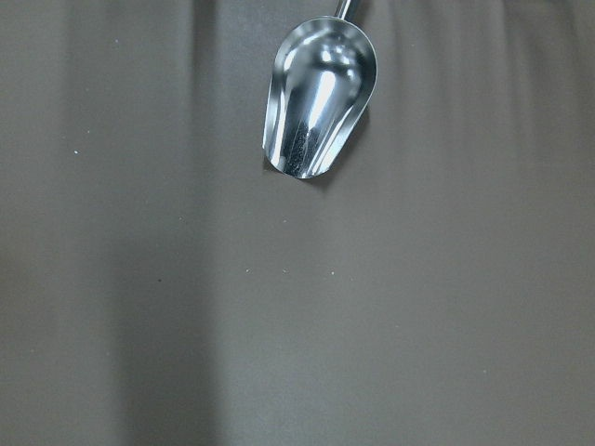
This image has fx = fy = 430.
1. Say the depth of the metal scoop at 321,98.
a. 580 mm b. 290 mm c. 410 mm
c
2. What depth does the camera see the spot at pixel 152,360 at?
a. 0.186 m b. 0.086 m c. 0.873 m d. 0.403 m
d
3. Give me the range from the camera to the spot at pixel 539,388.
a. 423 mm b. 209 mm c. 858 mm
a
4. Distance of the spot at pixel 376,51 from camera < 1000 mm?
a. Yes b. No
a
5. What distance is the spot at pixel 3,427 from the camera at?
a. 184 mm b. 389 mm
b
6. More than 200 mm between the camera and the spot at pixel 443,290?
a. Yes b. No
a
